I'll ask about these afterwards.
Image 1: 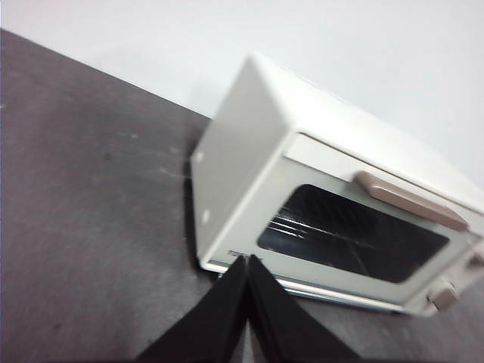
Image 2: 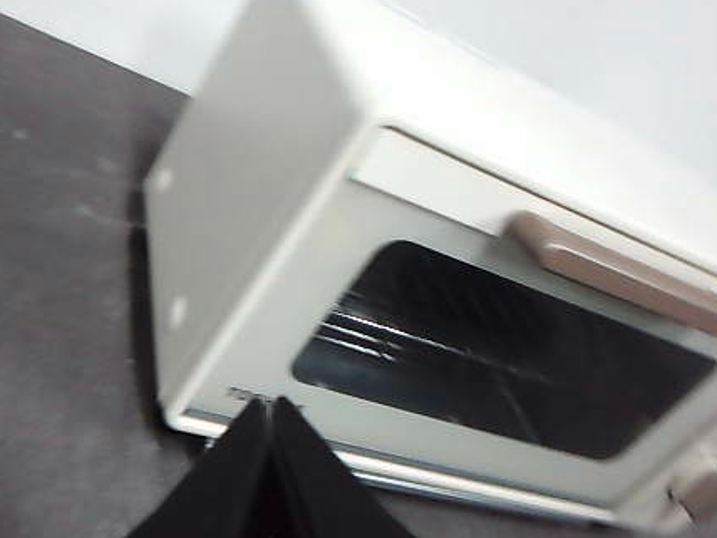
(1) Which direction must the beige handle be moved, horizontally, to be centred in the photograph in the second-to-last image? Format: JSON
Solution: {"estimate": "left"}
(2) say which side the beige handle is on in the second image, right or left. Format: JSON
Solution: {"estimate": "right"}
